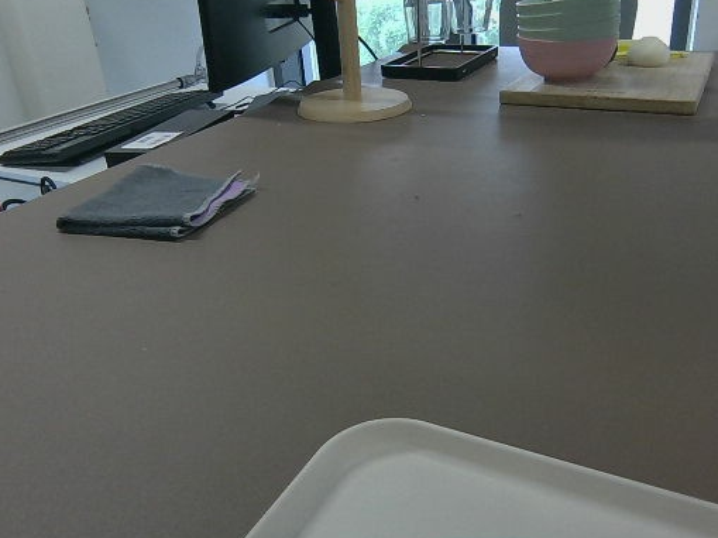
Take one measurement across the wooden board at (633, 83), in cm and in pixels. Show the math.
Physical span ≈ 24.4 cm
Edges: (511, 83), (704, 83)
Apparent span = 704 − 511 = 193 px
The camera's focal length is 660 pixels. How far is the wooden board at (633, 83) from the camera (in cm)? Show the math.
Depth = focal length × physical span ÷ apparent span = 660 × 24.4 ÷ 193 = 83.4 cm
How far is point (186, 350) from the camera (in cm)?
37.2
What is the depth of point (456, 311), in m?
0.396
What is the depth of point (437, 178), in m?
0.608
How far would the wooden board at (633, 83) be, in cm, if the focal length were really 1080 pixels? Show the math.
Depth = focal length × physical span ÷ apparent span = 1080 × 24.4 ÷ 193 = 136.5 cm
